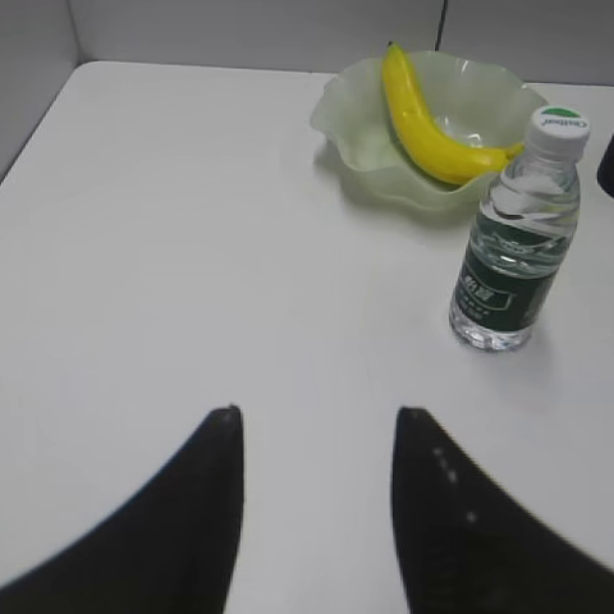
object width the upright bottle near column 517, row 244 (millimetres): 57
depth to the banana near column 425, row 115 (millimetres): 572
farther item, the plate near column 370, row 134 vs the upright bottle near column 517, row 244: plate
direct distance the banana near column 425, row 115–the plate near column 370, row 134 (millimetres): 60
